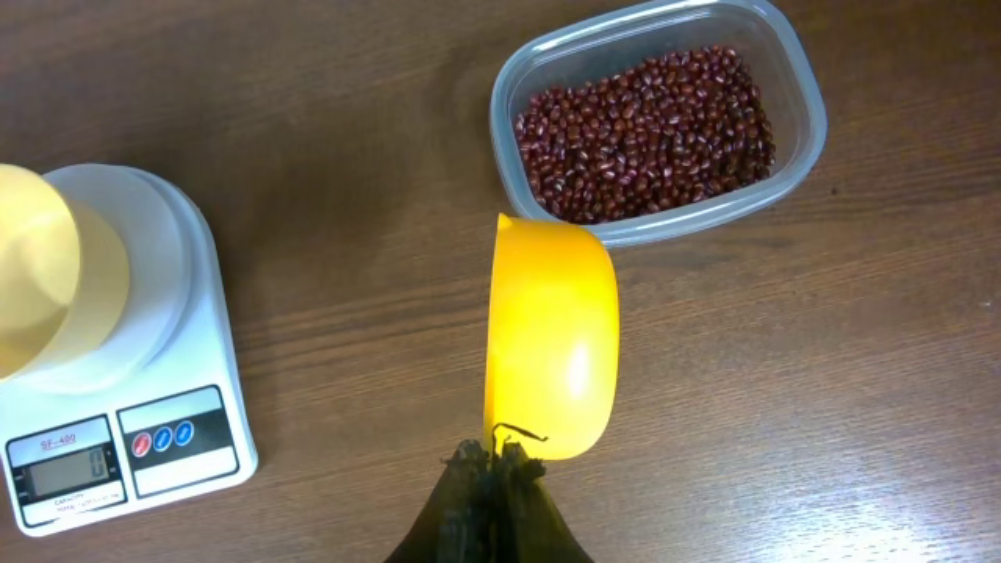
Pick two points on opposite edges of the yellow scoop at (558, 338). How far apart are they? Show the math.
Physical size ≈ 2.7 cm
Endpoints: (488, 335), (618, 342)
Size in the image = √((618 - 488)² + (342 - 335)²) = 130 px
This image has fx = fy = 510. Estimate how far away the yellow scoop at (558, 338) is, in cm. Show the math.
Distance from the camera = focal length × physical size / size in the image = 510 × 2.7 / 130 = 10.6 cm
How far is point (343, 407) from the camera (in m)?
0.319
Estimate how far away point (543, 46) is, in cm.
26.4
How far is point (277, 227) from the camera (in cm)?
34.2
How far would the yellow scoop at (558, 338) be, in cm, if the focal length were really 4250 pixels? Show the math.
Distance from the camera = focal length × physical size / size in the image = 4250 × 2.7 / 130 = 88.3 cm
